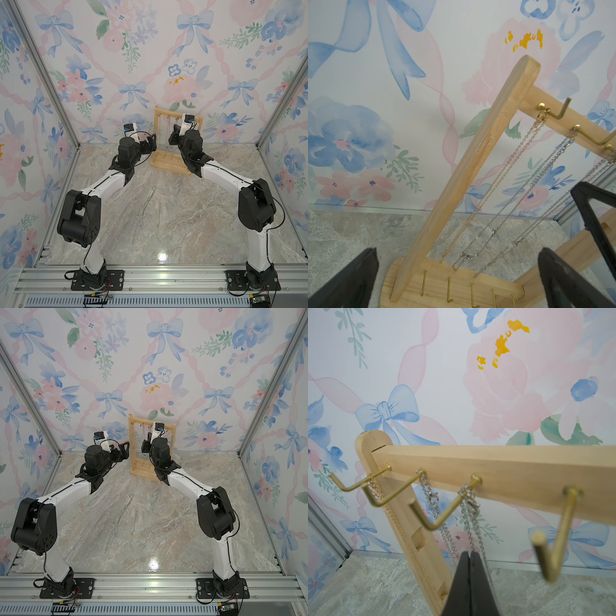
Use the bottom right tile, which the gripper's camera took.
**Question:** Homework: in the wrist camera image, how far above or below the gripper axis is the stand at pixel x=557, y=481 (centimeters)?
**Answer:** 5.5 centimeters up

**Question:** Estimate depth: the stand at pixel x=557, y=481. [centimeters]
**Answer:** 6.1 centimeters

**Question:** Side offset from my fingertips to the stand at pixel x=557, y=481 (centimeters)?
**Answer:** 3.0 centimeters to the right

